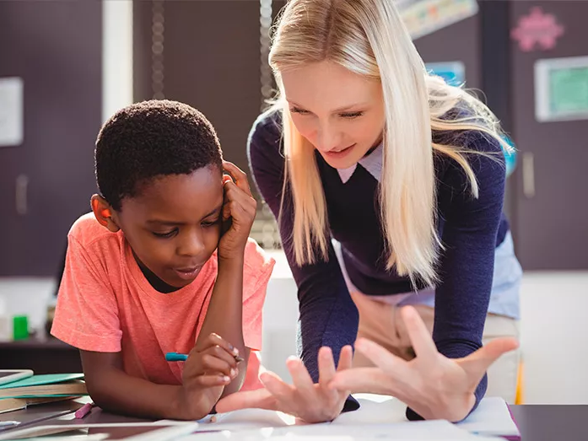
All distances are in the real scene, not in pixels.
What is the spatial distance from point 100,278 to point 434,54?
260 centimetres

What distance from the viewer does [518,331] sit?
1.67m

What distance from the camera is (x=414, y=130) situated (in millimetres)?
1107

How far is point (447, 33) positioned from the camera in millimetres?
3348

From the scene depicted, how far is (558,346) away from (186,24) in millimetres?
2330

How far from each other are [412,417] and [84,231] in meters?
0.57

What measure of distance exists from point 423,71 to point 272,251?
2.30 metres

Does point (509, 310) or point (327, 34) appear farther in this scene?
point (509, 310)

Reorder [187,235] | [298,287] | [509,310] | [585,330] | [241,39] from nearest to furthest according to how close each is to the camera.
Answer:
[187,235], [298,287], [509,310], [585,330], [241,39]

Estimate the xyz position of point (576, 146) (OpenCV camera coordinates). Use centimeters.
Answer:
(123, -32, 320)

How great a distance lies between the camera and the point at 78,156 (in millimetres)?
3650

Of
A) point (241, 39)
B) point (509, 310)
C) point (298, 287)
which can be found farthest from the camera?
point (241, 39)

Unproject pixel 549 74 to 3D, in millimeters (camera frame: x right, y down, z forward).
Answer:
(1128, -644, 3229)

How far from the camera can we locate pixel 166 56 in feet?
12.2

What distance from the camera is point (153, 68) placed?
375cm

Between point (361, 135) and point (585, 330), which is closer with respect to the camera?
point (361, 135)

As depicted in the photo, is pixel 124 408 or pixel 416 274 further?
pixel 416 274

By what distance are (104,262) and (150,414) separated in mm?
269

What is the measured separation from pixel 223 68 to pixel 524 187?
1571 millimetres

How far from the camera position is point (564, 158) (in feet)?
10.5

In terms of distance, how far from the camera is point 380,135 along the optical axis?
3.86 feet

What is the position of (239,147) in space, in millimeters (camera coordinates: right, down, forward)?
(-275, -364, 3674)

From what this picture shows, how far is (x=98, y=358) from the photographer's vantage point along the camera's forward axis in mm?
1029
